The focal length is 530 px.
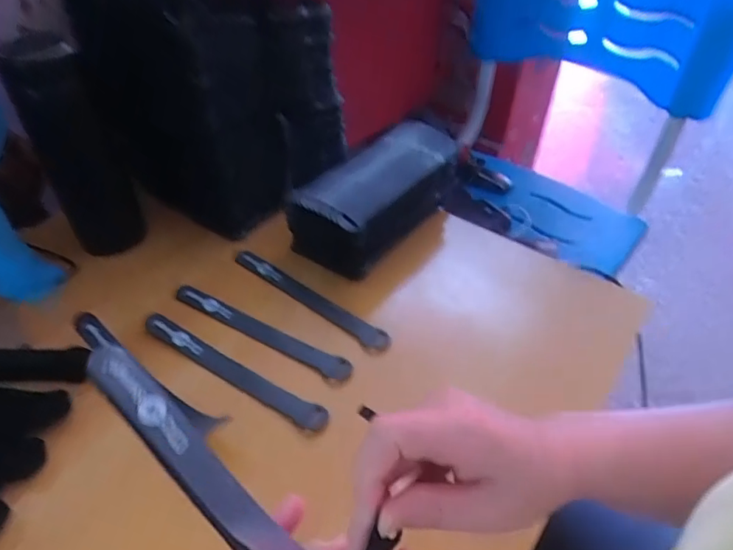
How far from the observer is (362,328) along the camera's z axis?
0.492 metres

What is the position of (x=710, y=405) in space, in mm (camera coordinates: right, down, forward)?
(223, 85, 344)

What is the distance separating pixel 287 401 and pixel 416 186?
29.0 cm

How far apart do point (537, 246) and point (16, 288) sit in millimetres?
627

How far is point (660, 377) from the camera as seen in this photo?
1.126m

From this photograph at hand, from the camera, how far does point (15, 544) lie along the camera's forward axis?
37.3 centimetres

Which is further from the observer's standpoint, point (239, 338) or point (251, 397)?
point (239, 338)

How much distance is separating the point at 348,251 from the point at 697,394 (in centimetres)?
101.8

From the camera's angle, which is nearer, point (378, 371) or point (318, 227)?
point (378, 371)

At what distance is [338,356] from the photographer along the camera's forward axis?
0.477 meters

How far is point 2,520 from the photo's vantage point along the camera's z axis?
1.238 feet

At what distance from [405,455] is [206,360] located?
298 millimetres

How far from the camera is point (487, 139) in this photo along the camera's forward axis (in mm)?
1460

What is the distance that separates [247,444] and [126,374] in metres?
0.182

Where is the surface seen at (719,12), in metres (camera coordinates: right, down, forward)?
(0.558, -0.415, 0.839)

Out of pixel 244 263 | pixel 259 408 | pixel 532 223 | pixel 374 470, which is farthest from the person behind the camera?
pixel 532 223

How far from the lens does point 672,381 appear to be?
1.141 m

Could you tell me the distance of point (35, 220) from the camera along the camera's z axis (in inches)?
26.57

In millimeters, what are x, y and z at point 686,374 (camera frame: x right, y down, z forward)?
(700, 217, 1162)

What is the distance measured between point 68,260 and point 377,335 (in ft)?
1.228

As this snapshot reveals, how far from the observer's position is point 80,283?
57.8cm

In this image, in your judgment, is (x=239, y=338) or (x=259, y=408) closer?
(x=259, y=408)

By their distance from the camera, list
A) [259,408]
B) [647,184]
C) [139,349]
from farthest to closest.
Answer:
1. [647,184]
2. [139,349]
3. [259,408]
